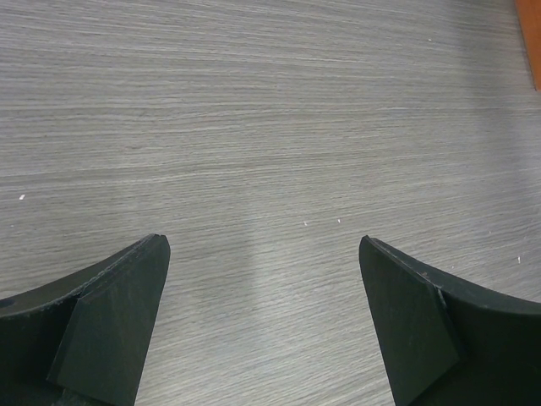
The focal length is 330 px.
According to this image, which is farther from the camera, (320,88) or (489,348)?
(320,88)

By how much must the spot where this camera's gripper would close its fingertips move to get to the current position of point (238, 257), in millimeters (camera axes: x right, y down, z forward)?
(-22, 22, 106)

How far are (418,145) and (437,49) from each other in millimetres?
138

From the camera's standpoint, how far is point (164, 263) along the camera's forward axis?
0.15m

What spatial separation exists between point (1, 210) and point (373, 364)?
11.78 inches

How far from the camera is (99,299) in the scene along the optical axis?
0.293 feet

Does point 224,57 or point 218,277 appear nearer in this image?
point 218,277

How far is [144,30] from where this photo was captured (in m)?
0.26

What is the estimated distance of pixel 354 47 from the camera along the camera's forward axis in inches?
13.52

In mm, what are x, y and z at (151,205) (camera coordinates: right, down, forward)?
(-86, 1, 238)

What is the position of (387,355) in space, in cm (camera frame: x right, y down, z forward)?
(4.2, 5.4, 11.9)

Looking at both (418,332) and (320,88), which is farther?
(320,88)

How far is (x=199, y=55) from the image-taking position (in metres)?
0.27

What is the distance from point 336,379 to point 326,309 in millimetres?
56

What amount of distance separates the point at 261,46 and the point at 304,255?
190 mm

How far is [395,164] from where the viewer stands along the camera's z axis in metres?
0.34

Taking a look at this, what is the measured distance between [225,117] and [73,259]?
0.497ft

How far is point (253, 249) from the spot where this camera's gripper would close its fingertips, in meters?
0.11

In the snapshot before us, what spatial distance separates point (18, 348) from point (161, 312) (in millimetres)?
176

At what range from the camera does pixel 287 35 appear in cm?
31.3

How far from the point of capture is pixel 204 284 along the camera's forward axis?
0.24m

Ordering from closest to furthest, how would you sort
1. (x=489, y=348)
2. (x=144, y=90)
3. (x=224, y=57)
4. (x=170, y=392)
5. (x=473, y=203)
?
(x=489, y=348)
(x=170, y=392)
(x=144, y=90)
(x=224, y=57)
(x=473, y=203)

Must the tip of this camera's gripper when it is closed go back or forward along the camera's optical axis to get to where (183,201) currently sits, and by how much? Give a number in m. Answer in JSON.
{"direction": "forward", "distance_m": 0.098}

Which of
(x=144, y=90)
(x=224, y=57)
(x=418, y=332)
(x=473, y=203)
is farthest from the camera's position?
(x=473, y=203)

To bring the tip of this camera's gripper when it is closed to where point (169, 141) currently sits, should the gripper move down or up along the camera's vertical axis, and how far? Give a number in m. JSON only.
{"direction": "up", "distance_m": 0.066}

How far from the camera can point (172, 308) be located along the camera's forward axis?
0.23 meters

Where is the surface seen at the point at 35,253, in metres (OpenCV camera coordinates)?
(-0.147, 0.030, 0.206)
